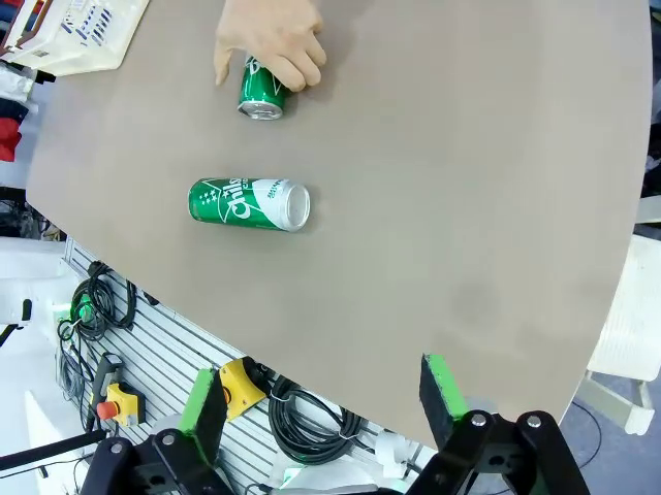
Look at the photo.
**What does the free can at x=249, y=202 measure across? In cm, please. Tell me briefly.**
5.0 cm, roughly.

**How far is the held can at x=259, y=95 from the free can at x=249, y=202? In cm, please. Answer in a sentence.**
My estimate is 11.6 cm.

